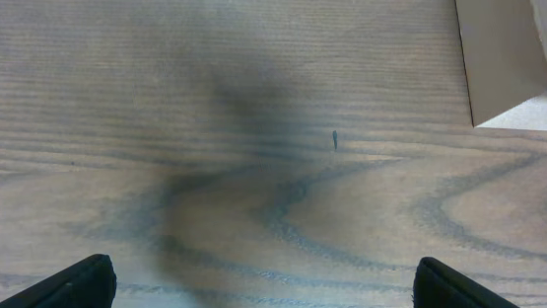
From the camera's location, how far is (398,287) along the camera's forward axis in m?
0.208

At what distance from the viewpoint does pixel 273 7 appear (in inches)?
10.15

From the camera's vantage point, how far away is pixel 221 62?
0.241 metres

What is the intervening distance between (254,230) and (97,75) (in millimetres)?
160

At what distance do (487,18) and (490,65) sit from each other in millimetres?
33

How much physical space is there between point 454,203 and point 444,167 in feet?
0.087

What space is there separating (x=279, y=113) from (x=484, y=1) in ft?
0.540

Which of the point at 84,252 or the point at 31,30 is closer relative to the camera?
the point at 84,252

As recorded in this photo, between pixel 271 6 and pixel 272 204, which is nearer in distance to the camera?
pixel 272 204

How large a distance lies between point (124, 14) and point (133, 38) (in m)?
0.023

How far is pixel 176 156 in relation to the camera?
0.715ft

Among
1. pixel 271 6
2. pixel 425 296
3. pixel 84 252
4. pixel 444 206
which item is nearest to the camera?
pixel 425 296

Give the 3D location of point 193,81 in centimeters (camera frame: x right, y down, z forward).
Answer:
(-5.9, -5.3, 23.4)

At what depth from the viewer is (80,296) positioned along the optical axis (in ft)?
0.261

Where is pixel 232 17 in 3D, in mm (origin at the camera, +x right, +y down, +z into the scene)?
(-33, -107, 252)

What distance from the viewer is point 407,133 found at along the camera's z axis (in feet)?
0.780

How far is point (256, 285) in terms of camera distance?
0.657ft

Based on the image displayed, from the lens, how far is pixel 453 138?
24.0 centimetres

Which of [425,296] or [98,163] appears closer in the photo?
[425,296]

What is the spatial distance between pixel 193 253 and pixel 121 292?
0.162ft

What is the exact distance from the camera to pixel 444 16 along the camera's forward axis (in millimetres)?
270

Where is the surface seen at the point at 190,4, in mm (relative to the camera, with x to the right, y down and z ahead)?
(-66, -118, 252)

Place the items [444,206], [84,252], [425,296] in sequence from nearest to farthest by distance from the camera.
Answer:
[425,296] < [84,252] < [444,206]
